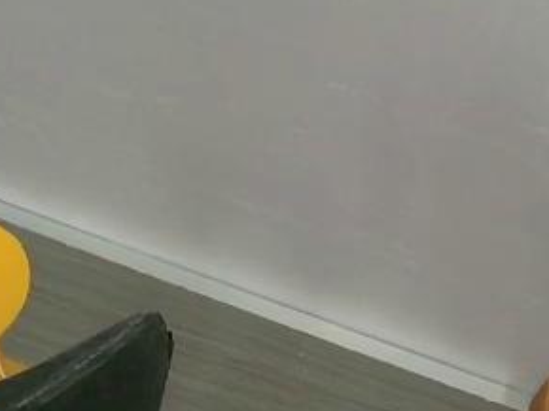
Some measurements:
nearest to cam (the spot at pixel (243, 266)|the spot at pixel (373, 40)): the spot at pixel (373, 40)
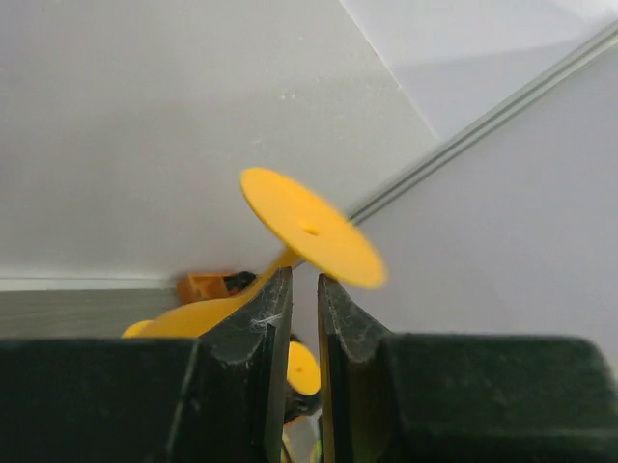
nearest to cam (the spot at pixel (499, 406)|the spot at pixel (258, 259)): the spot at pixel (499, 406)
